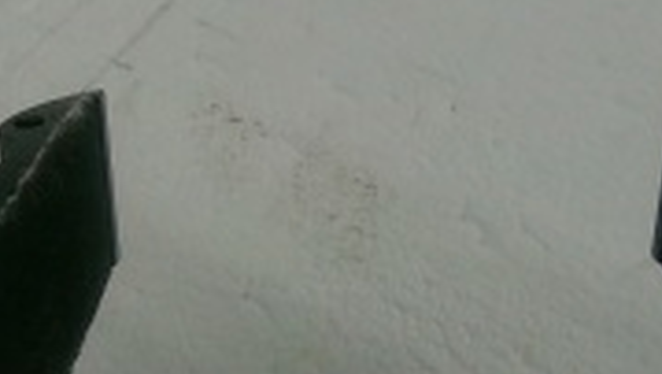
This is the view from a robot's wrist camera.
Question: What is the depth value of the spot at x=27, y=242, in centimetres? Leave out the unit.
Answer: 7.7

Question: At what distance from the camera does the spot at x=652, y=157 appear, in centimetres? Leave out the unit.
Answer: 17.8

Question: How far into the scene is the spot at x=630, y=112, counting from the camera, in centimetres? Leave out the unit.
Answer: 18.4

